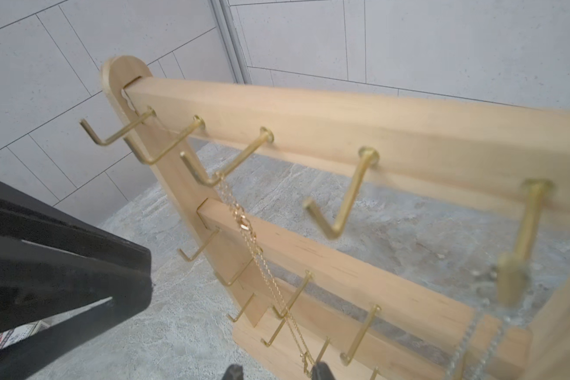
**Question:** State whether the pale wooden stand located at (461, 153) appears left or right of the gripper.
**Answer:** right

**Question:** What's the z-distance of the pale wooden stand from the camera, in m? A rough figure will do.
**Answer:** 0.07

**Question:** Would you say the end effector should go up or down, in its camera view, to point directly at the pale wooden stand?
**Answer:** up

